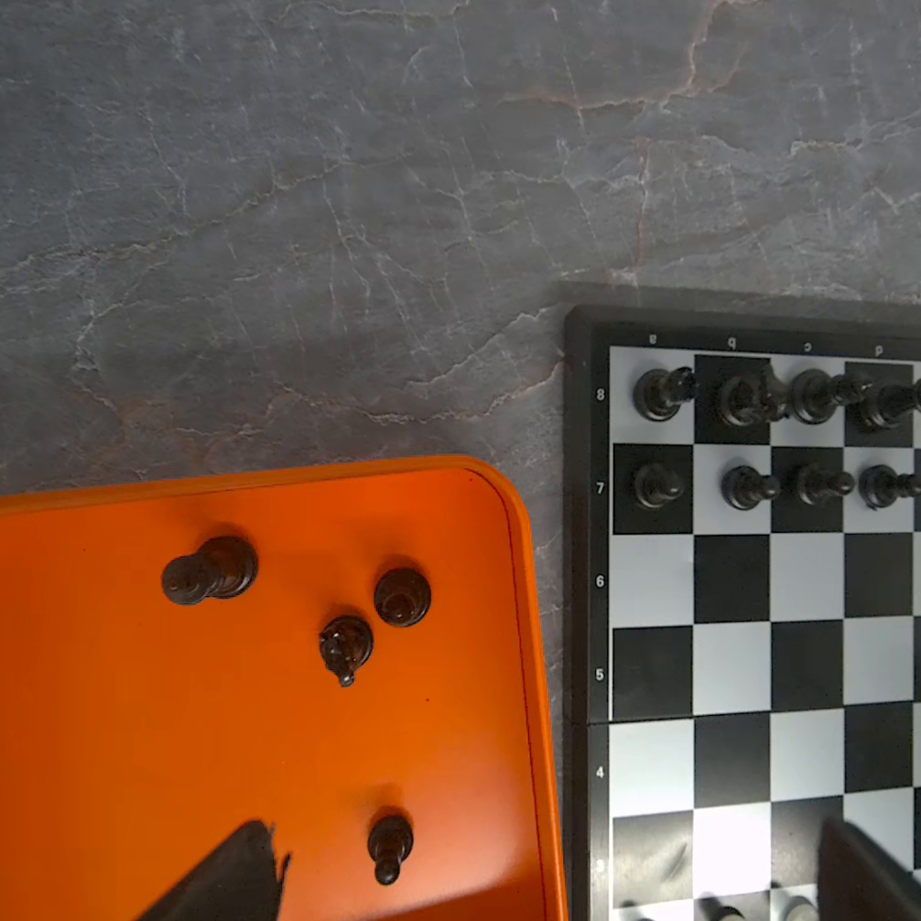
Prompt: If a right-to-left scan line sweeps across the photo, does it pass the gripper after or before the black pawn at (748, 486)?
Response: after

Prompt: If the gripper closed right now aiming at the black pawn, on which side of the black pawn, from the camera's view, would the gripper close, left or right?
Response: left

